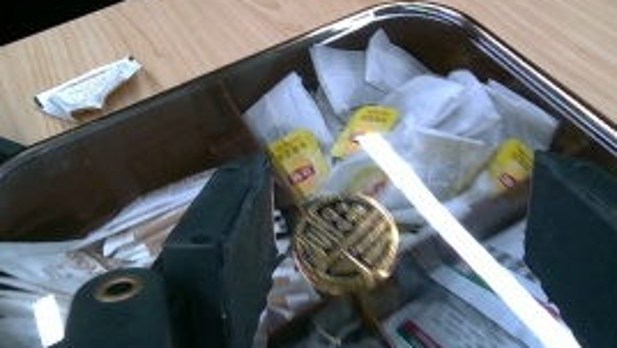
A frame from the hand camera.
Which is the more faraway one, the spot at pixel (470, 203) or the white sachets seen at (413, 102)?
The white sachets seen at (413, 102)

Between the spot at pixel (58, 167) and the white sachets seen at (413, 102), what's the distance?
16.1 centimetres

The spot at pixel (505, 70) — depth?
23.1 centimetres

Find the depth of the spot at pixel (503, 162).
21.4 centimetres

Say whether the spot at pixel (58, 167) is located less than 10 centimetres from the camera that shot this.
No

